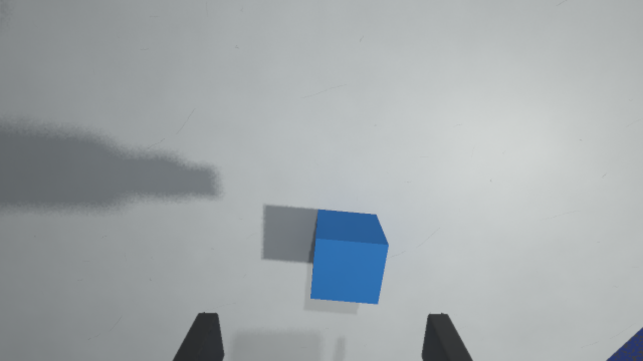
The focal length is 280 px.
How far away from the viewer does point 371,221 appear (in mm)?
177

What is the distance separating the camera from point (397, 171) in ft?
0.585

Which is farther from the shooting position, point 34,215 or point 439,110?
point 34,215

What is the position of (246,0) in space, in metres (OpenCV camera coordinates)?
(-0.041, -0.098, 0.151)

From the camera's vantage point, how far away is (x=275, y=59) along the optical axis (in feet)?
0.523

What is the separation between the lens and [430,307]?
210 mm

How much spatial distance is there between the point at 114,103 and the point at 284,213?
0.406 ft

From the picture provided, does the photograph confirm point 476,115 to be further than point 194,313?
No

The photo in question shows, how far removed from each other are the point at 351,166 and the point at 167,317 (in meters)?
0.186

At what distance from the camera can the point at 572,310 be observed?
208 millimetres

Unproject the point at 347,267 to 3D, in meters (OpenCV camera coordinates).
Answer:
(0.014, 0.048, 0.155)

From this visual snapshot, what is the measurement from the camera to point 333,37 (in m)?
0.156

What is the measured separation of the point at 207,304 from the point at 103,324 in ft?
0.288

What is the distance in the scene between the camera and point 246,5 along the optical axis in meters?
0.152

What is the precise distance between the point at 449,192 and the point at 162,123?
0.615 ft

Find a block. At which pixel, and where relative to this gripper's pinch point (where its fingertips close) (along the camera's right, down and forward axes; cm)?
(349,257), offset (1.5, -0.3, 7.0)

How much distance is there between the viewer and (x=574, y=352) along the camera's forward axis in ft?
0.724
